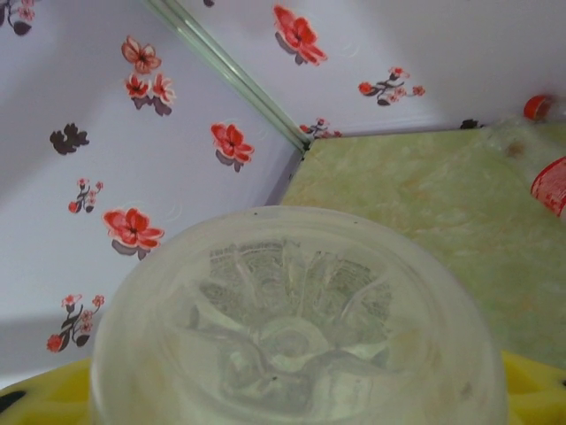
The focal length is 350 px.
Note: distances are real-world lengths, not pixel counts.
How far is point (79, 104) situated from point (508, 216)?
67.8 centimetres

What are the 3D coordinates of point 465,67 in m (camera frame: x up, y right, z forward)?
(0.200, 0.248, 0.469)

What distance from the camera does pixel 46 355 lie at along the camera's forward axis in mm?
592

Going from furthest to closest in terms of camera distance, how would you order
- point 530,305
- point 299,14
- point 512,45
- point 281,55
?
point 281,55
point 299,14
point 512,45
point 530,305

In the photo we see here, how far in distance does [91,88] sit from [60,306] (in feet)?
1.257

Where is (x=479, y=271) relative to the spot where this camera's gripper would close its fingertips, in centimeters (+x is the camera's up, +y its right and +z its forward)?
(-3.5, 23.8, 32.9)

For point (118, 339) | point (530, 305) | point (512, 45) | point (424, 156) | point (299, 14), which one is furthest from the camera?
point (424, 156)

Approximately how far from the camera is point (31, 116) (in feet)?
1.784

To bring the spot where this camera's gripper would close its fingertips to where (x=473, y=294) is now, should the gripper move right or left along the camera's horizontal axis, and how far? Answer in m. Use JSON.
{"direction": "right", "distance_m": 0.226}

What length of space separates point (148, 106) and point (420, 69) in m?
0.482

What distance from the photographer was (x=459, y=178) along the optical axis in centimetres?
50.8

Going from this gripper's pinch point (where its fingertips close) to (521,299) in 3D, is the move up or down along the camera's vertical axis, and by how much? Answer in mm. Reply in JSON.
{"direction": "down", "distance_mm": 60}

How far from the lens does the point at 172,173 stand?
69.2cm

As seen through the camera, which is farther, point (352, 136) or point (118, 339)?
point (352, 136)

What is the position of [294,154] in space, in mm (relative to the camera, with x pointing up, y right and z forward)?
(148, 22, 874)

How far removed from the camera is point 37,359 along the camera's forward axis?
0.584 metres

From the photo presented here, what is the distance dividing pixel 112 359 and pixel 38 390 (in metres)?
0.013

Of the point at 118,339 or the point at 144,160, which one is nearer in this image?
the point at 118,339

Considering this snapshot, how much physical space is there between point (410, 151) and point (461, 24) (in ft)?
0.717

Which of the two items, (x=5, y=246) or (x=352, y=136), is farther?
(x=352, y=136)

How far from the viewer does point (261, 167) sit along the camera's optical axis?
0.820 m

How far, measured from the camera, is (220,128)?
0.745m

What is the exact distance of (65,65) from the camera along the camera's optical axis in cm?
56.3

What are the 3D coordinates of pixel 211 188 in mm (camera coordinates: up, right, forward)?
(54, -160, 749)

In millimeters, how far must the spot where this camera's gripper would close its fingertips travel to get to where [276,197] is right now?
767

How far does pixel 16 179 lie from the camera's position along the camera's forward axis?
0.541m

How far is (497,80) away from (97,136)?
2.089 ft
